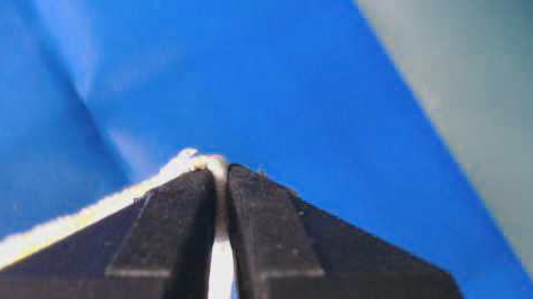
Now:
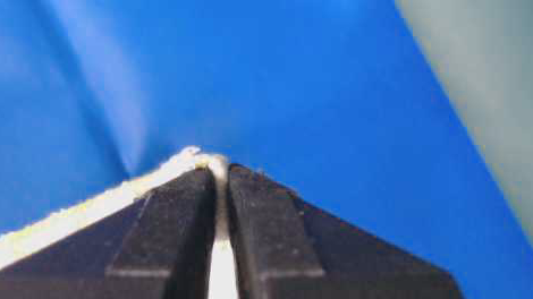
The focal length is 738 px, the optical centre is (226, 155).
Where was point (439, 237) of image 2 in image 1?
[368, 147]
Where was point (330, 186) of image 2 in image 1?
[269, 108]
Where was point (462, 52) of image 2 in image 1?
out of view
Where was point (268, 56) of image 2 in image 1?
out of view
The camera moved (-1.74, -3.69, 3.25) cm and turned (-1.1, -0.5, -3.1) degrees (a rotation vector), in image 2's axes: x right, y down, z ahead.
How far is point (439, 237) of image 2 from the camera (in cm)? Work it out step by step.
Match in image 1: (368, 147)
Lens distortion: small
Without the rotation = (368, 147) rotated by (1.1, 0.5, 3.1) degrees = (375, 141)
Parallax in y = 141 − 237 = -96 px
Pixels from centre = 141 − 155 = -14 px
Depth = (focal length × move down − pixels from centre × move ahead) ÷ parallax = (738 × (-3.69) − (-14) × 3.25) ÷ (-96) = (-2723.22 − (-45.5)) ÷ (-96) = -2677.72 ÷ (-96) = 27.9 cm
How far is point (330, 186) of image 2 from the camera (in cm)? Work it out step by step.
Match in image 1: (269, 108)
Lens distortion: small
Without the rotation = (269, 108) rotated by (1.1, 0.5, 3.1) degrees = (278, 96)
Parallax in y = 96 − 186 = -90 px
Pixels from centre = 96 − 155 = -59 px
Depth = (focal length × move down − pixels from centre × move ahead) ÷ parallax = (738 × (-3.69) − (-59) × 3.25) ÷ (-90) = (-2723.22 − (-191.75)) ÷ (-90) = -2531.47 ÷ (-90) = 28.1 cm
